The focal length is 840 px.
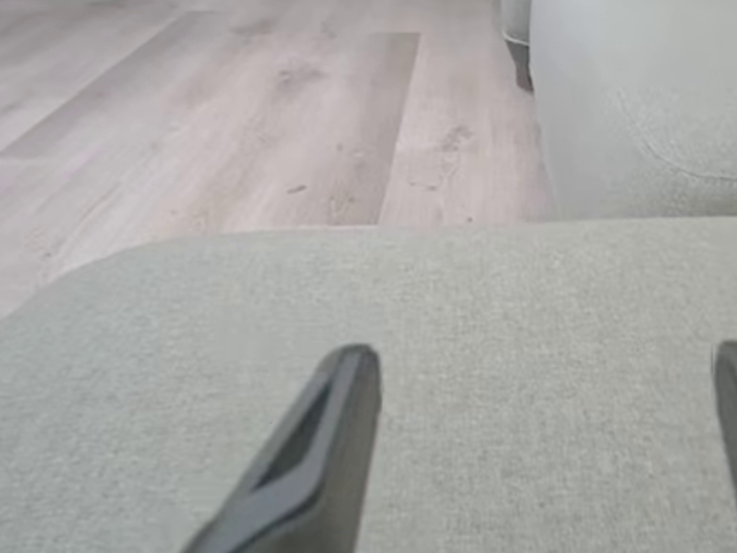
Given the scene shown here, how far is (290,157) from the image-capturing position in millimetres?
1603

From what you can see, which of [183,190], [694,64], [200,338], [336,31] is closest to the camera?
[200,338]

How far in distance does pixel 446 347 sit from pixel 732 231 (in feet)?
0.62

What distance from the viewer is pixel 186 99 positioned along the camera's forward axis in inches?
76.18

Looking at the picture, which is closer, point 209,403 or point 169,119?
point 209,403

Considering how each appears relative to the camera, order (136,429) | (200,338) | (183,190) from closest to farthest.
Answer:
(136,429) → (200,338) → (183,190)

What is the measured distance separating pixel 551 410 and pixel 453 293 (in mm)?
101

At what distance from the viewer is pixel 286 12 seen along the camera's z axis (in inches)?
103.20

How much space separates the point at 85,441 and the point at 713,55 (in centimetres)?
65.6

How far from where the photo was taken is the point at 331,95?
6.249 feet

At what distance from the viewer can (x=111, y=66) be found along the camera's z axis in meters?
2.21

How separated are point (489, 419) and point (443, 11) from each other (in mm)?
2450

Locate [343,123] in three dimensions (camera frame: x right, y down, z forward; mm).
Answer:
(-44, -306, 1738)

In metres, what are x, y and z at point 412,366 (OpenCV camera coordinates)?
(0.018, 0.036, 0.338)

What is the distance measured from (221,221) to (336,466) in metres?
1.32

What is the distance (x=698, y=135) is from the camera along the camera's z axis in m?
0.64

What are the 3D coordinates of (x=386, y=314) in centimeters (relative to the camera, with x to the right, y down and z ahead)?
(0.9, 1.7, 38.2)

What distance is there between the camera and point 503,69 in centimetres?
200.9

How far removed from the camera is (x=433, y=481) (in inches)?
10.96

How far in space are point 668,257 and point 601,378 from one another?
0.12 m

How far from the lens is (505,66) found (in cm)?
203.4

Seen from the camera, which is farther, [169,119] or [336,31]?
[336,31]

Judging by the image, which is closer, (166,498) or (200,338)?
(166,498)
